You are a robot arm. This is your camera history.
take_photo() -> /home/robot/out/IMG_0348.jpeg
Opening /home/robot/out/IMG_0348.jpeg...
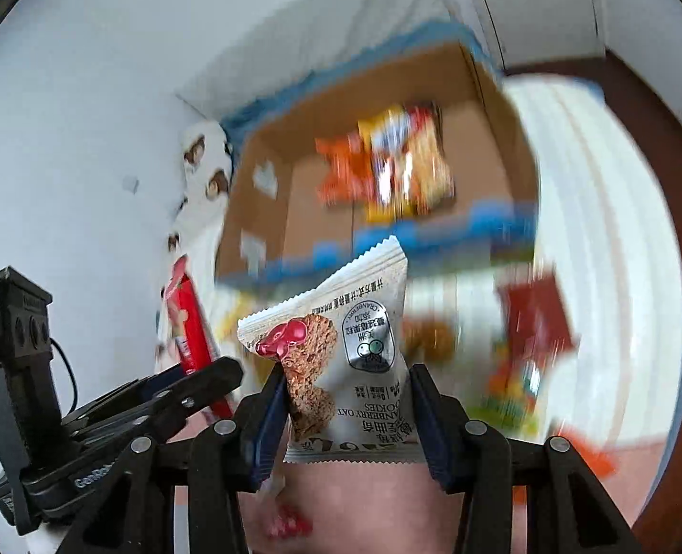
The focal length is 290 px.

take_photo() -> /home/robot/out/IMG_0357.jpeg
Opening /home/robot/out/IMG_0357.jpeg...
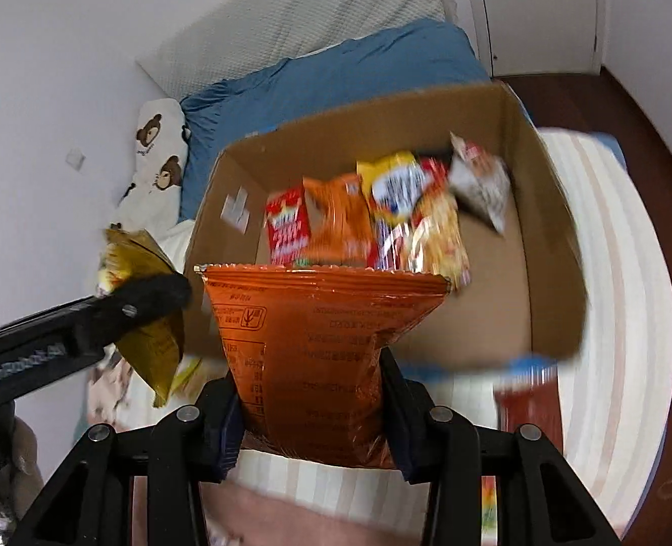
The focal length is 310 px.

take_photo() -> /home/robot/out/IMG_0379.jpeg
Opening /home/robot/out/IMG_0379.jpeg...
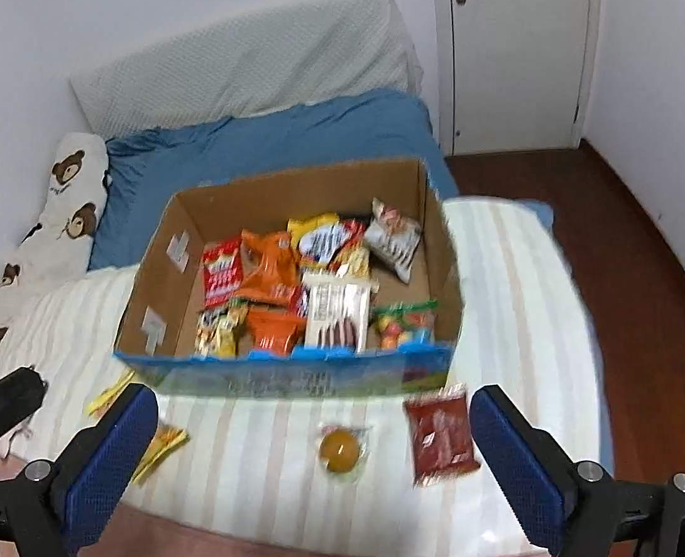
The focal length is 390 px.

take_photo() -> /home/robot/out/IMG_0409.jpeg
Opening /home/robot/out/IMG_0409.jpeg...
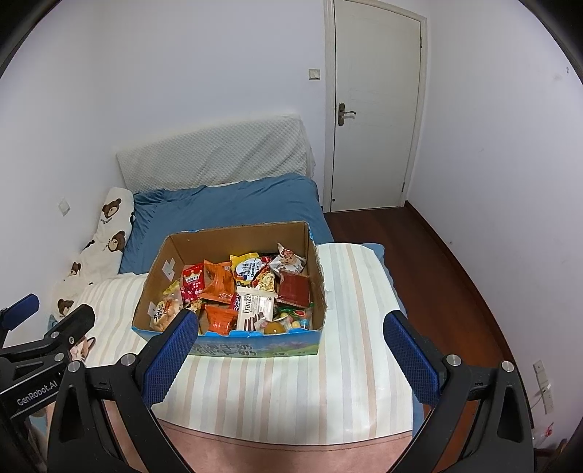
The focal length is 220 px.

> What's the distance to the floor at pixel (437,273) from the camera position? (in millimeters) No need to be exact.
1639 mm.
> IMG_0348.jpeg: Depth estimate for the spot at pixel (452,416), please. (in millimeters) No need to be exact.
80 mm.
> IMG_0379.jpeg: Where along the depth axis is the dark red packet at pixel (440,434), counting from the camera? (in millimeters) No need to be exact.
364 mm.
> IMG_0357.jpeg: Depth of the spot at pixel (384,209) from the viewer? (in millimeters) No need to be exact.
334 mm.
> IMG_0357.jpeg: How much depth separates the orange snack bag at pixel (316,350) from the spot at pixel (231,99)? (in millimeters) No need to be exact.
1096 mm.
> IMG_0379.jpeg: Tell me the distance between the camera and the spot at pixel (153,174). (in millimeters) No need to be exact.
1300 mm.
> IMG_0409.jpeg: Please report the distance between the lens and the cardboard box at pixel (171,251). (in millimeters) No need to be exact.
513 mm.
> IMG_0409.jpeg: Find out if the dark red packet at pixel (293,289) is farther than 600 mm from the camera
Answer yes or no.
No.
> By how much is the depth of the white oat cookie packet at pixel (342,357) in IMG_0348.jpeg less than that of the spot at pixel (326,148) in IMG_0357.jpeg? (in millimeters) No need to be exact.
248 mm.
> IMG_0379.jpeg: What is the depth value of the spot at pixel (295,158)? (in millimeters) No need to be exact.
1200 mm.
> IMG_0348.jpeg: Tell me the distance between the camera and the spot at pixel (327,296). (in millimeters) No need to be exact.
115 mm.
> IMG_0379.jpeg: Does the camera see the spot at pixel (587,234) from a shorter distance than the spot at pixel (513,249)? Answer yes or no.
No.
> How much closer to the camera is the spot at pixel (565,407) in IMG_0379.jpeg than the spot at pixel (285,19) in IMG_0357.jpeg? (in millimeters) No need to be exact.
620 mm.
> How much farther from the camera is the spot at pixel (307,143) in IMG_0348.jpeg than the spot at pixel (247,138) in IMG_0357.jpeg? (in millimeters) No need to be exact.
125 mm.
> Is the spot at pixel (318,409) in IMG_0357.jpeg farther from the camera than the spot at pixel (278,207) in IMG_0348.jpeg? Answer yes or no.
No.
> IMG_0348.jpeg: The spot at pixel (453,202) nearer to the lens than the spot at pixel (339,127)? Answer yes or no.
Yes.
